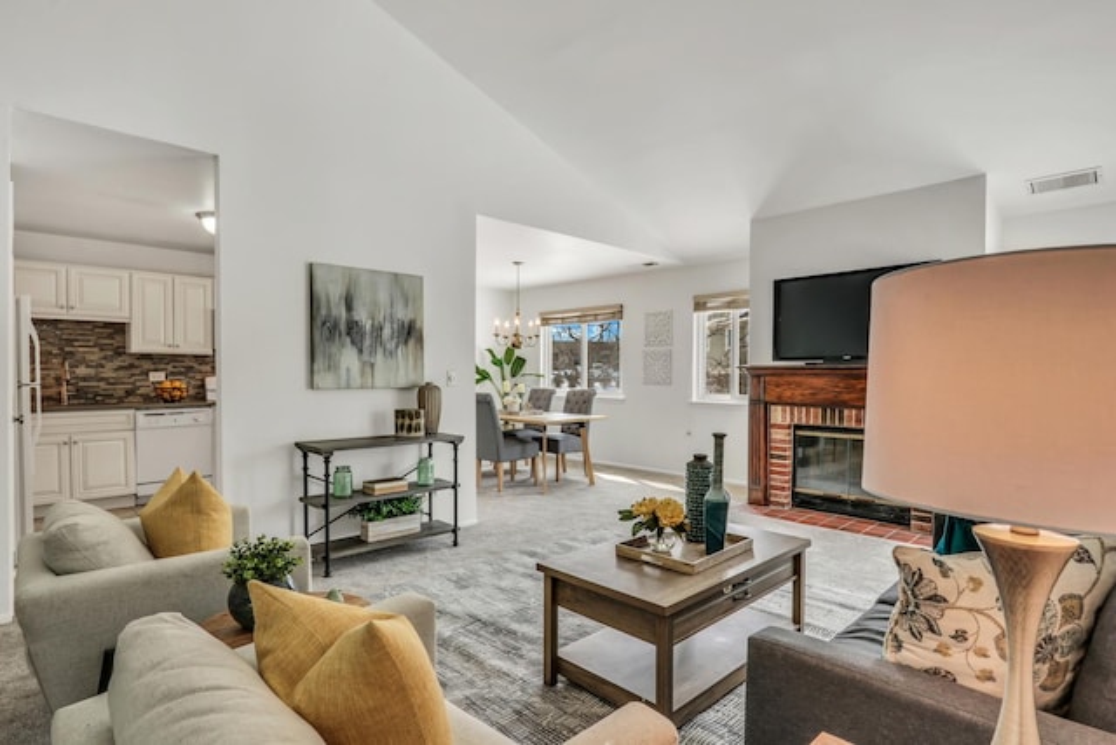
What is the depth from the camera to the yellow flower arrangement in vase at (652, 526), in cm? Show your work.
Edge pixels: (618, 519), (686, 519)
Real span across the view ≈ 26.0 cm
Span in the image = 686 - 618 = 68 px
Focal length ≈ 610 px
Depth = focal length * real span / span in the image = 610 * 26.0 / 68 = 233.2 cm
